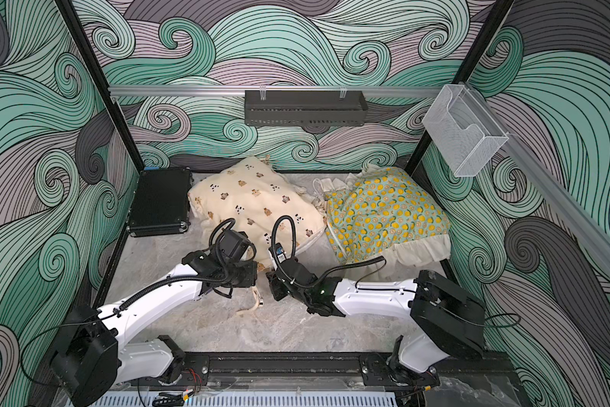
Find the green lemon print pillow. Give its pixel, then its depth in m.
(373, 213), 1.022 m
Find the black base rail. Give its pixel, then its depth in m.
(344, 372), 0.757 m
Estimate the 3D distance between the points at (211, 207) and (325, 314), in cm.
55.0
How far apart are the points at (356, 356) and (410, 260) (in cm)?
36.7
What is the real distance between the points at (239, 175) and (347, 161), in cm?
50.3
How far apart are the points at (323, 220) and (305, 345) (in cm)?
41.1
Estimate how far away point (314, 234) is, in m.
0.997
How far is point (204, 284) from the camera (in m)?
0.563
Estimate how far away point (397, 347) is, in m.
0.666
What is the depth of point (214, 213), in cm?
98.3
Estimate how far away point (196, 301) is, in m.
0.876
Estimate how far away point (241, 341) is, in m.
0.801
